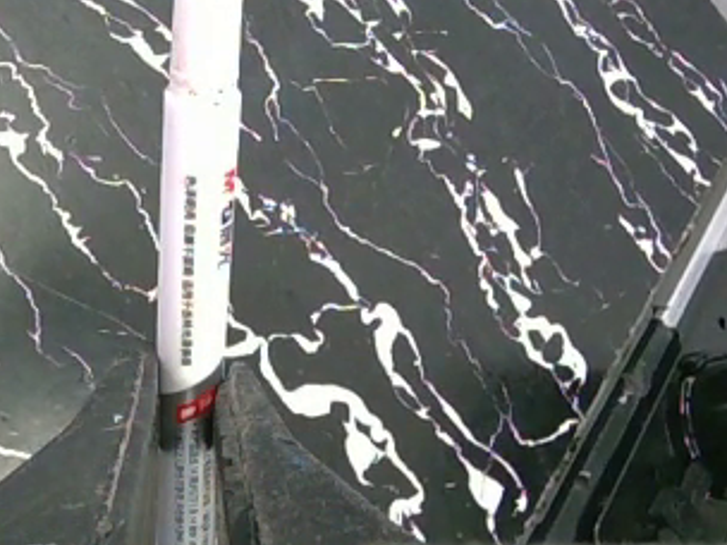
The z-distance from the camera to pixel (460, 192) is 414 millimetres.
Seen from the camera, pixel (324, 41) lies further off than the red-tipped pen near (197, 166) by about 267 millimetres.
Between pixel (135, 331) and pixel (467, 464), the object deeper in the scene is pixel (467, 464).
From pixel (374, 96) to pixel (467, 464) it is 153 millimetres.
Pixel (367, 144) lies at roughly 387 millimetres from the camera.
Measured in 3D, the distance from pixel (60, 335) to the red-tipped pen near (197, 166) is 185 millimetres.
